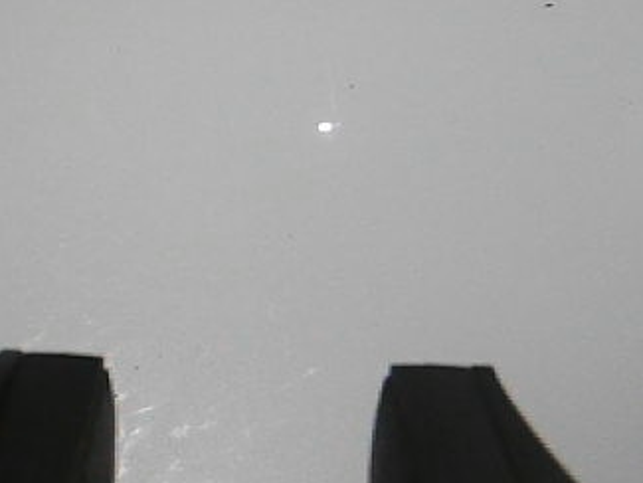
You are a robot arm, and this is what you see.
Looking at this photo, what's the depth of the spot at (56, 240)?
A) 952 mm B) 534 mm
B) 534 mm

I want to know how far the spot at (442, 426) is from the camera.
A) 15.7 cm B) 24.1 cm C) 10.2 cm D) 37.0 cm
C) 10.2 cm

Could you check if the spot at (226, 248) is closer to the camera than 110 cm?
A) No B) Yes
B) Yes

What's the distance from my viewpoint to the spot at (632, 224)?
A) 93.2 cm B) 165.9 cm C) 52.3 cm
C) 52.3 cm

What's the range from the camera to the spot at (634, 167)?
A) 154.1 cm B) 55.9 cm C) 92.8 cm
B) 55.9 cm

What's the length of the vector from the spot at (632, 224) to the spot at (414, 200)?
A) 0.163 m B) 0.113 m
B) 0.113 m

